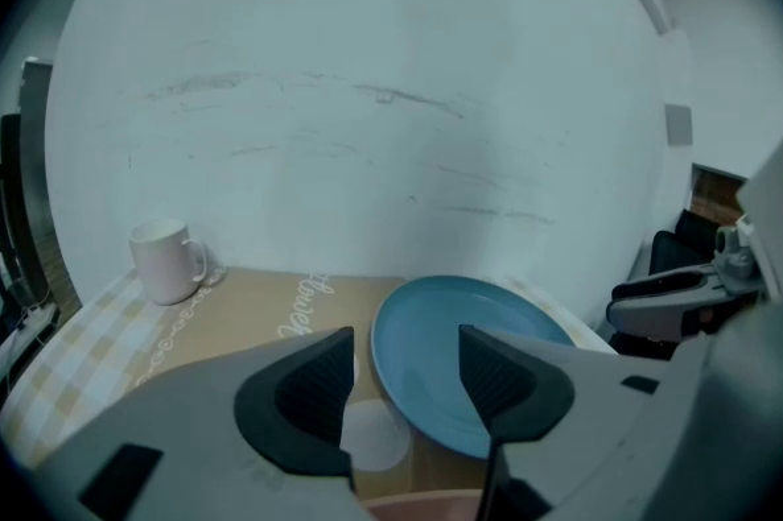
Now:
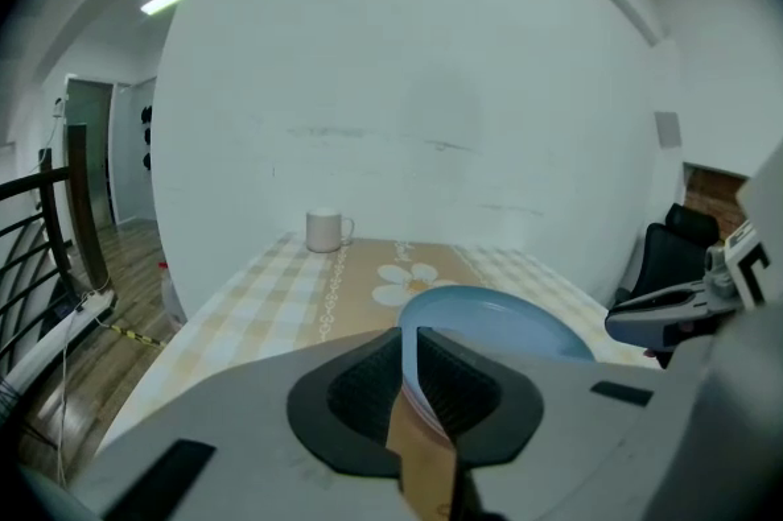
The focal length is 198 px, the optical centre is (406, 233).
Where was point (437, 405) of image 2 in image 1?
on the gripper
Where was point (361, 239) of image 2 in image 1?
[239, 271]
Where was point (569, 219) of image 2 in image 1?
[585, 229]
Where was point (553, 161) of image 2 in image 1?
[573, 143]
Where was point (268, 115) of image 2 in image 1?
[130, 78]
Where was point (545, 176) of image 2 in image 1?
[563, 164]
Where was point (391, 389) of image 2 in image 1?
on the gripper
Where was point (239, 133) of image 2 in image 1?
out of view
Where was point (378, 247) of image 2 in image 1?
[263, 292]
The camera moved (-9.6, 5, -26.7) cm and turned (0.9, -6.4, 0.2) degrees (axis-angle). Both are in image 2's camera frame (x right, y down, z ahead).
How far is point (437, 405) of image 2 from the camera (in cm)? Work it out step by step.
Match in image 1: it moves with the camera, so can't triangulate
Estimated depth ≈ 8.2 cm
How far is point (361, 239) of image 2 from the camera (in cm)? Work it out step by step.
Match in image 1: (239, 271)
Lens distortion: too large to triangulate
Estimated depth ≈ 55.6 cm
